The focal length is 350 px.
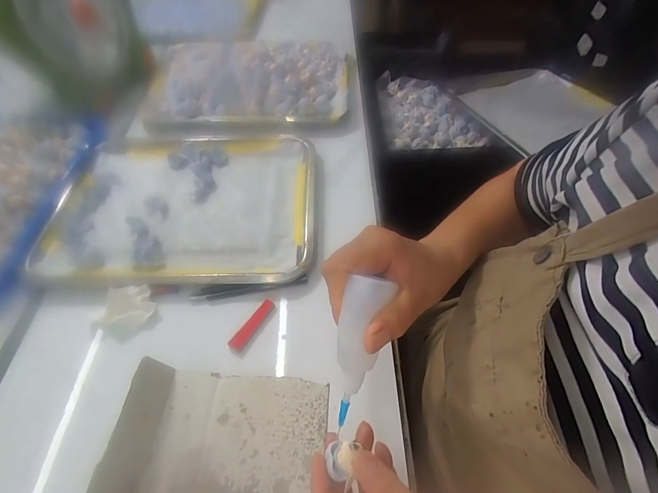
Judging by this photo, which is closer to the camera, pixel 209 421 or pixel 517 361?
pixel 517 361

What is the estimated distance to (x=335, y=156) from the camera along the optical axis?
21.27 inches

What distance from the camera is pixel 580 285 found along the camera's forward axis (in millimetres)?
211

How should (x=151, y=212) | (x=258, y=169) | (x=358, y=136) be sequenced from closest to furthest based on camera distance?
(x=151, y=212) < (x=258, y=169) < (x=358, y=136)

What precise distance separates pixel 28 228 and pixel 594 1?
2061 millimetres

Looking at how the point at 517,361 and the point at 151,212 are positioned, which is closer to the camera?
the point at 517,361

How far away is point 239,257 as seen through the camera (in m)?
0.43

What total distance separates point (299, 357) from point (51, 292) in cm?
29.8

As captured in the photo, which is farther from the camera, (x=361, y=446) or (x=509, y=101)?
(x=509, y=101)

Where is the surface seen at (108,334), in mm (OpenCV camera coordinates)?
(-238, 95, 376)

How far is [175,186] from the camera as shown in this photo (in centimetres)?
50.2

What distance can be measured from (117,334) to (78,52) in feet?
1.70

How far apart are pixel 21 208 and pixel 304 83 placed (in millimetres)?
456

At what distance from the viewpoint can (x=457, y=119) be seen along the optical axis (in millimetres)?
701

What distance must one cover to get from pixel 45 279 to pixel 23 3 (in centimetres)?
45.1

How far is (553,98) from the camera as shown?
0.74 meters

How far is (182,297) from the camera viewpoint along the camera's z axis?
0.40m

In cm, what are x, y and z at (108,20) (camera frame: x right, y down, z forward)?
(-38.2, -39.3, 60.4)

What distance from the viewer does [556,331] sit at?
210 mm

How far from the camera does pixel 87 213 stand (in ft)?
1.54

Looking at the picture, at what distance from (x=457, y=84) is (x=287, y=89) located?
0.36 m

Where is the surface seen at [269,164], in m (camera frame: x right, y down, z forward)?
(-0.091, -0.126, 0.535)

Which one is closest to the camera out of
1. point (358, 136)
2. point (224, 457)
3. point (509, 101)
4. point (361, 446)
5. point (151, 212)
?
point (361, 446)
